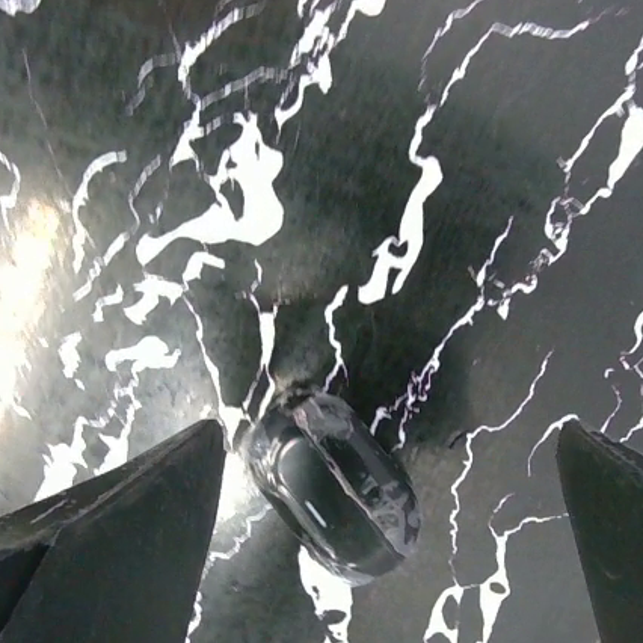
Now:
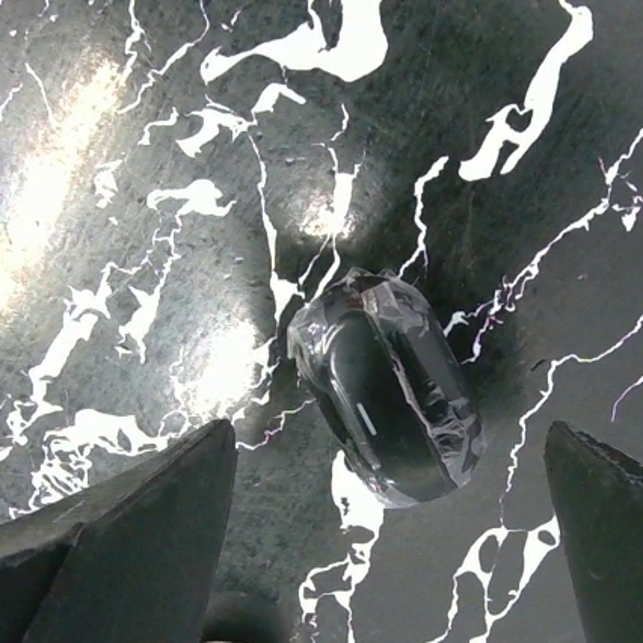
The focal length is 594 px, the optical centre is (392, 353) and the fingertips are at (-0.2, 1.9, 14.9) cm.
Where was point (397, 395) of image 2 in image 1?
[337, 489]
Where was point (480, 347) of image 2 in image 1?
[405, 434]
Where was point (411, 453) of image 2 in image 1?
[358, 536]
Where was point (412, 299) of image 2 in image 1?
[336, 408]
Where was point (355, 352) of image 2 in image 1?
[296, 460]
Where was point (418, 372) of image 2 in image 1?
[352, 466]
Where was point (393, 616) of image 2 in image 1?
out of view
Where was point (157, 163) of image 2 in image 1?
[111, 333]
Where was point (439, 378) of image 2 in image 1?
[372, 467]
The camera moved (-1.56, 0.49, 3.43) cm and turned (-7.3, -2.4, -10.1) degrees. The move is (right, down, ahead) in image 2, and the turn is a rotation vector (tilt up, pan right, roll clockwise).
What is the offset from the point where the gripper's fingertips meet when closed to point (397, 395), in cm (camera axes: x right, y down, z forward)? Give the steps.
Match in image 1: (337, 489)
Lens distortion: small
With the camera's turn undone = (337, 489) rotated by (7.3, 2.4, 10.1) degrees = (347, 402)
Shift in x = 347 - 397 = -50 px
Pixels from centre = 347 - 392 = -45 px
Depth = (focal length * move right - pixels from centre * move ahead) / shift = (594 * (-1.56) - (-45) * 3.43) / (-50) = (-926.64 - (-154.35)) / (-50) = -772.29 / (-50) = 15.4 cm
Right of the camera = (x - centre x) * depth / focal length = (397 - 392) * 15.4 / 594 = 0.1 cm
Down from the camera = (y - centre y) * depth / focal length = (395 - 353) * 15.4 / 594 = 1.1 cm
From the fingertips = (right, down, depth) - fingertips = (0.1, 1.1, 15.4) - (-0.2, 1.9, 14.9) = (0.3, -0.8, 0.5) cm
Between the fingers? maybe
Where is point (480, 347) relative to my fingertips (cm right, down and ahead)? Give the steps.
Match in image 1: (405, 434)
Lens distortion: small
With the camera's turn undone = (405, 434) rotated by (7.3, 2.4, 10.1) degrees = (422, 361)
Shift in x = 422 - 480 = -58 px
Pixels from centre = 422 - 392 = 30 px
Depth = (focal length * move right - pixels from centre * move ahead) / shift = (594 * (-1.56) - 30 * 3.43) / (-58) = (-926.64 - 102.9) / (-58) = -1029.54 / (-58) = 17.8 cm
Right of the camera = (x - centre x) * depth / focal length = (480 - 392) * 17.8 / 594 = 2.6 cm
Down from the camera = (y - centre y) * depth / focal length = (347 - 353) * 17.8 / 594 = -0.2 cm
From the fingertips = (right, down, depth) - fingertips = (2.6, -0.2, 17.8) - (-0.2, 1.9, 14.9) = (2.8, -2.1, 2.9) cm
Between the fingers? no
